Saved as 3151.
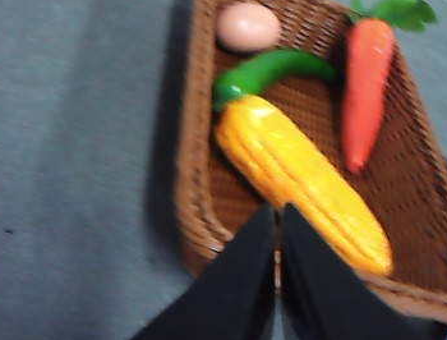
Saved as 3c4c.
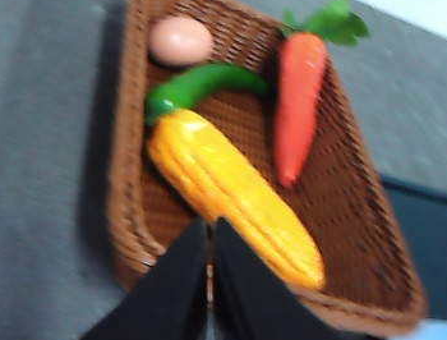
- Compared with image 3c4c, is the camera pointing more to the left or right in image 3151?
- Left
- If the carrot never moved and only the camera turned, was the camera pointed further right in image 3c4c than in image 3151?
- Yes
